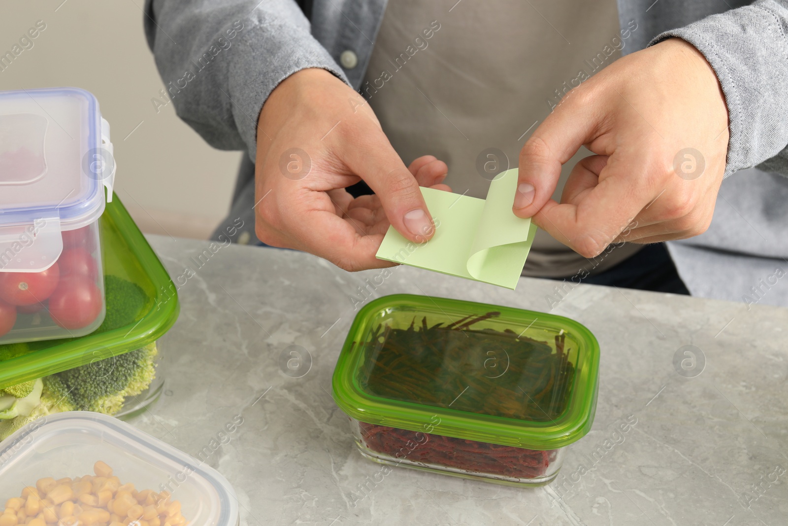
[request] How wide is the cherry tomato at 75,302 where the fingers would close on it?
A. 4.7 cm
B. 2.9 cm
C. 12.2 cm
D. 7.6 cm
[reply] B
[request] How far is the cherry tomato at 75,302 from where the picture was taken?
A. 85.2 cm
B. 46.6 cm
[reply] B
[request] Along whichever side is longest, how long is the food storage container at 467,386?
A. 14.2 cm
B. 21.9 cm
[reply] A
